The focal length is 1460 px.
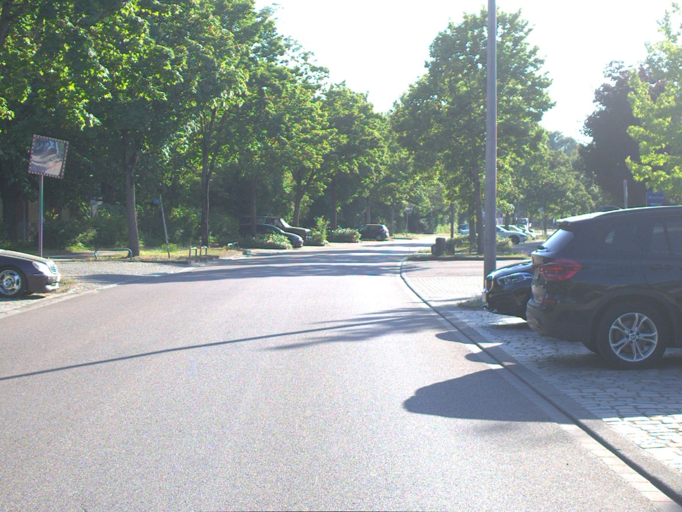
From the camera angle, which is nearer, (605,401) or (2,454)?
(2,454)

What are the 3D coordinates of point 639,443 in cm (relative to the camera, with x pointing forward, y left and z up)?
(1021, -207, -129)

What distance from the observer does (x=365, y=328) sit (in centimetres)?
2051

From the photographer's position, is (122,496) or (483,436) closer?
(122,496)

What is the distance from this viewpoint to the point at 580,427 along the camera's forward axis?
11201 millimetres

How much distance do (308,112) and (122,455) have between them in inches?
2507

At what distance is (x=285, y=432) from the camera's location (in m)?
10.7

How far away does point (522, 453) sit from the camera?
982cm

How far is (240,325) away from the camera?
20611 millimetres

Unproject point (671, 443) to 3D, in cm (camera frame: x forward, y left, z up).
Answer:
(1014, -229, -129)

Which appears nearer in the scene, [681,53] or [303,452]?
[303,452]

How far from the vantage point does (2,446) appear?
10.0 metres

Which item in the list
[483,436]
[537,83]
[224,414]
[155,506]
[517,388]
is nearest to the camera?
[155,506]

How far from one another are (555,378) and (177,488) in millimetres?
6637

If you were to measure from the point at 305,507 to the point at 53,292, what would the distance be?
23.7 m

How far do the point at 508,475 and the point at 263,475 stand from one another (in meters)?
1.51

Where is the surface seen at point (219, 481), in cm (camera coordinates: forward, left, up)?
(867, 72, -133)

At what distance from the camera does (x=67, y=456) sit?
9498mm

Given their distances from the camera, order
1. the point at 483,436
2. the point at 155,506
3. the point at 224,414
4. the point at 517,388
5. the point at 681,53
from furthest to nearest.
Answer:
the point at 681,53
the point at 517,388
the point at 224,414
the point at 483,436
the point at 155,506

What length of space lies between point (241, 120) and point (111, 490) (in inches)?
2448

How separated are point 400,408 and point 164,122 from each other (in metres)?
42.7

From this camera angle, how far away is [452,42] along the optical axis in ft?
204

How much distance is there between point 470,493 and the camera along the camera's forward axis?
330 inches
